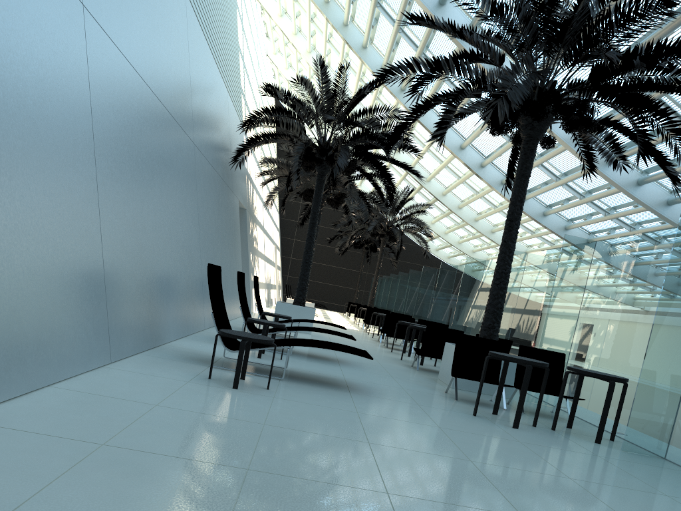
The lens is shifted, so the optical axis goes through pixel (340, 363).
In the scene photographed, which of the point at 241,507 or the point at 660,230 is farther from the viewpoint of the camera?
the point at 660,230

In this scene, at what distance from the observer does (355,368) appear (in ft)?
30.3

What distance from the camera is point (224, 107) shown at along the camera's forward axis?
14209mm

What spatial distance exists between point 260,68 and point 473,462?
26439 mm

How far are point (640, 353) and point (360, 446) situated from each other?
4.62 m

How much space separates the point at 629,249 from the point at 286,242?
32.6m

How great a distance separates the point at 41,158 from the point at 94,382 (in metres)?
1.75

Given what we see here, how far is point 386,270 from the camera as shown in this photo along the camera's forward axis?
3950cm

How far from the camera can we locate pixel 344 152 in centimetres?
1318

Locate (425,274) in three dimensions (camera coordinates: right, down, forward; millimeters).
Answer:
(2969, -3090, 20143)

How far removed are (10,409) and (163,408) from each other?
3.43ft

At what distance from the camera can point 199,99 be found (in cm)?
1086

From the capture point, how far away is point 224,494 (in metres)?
2.87

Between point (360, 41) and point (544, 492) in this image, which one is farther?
point (360, 41)

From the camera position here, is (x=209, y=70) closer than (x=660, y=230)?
No

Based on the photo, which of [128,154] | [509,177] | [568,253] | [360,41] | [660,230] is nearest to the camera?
[128,154]

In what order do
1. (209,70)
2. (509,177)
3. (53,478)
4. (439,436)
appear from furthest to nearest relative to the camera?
(209,70) > (509,177) > (439,436) > (53,478)

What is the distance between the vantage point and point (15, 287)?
3890 millimetres

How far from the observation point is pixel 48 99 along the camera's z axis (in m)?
4.48

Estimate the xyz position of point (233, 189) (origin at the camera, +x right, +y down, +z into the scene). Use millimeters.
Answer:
(-2834, -4576, 15300)

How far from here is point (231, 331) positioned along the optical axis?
5.84 metres

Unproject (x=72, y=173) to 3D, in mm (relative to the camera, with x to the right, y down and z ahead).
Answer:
(-2261, -1601, 4886)

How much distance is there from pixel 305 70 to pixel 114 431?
2917cm
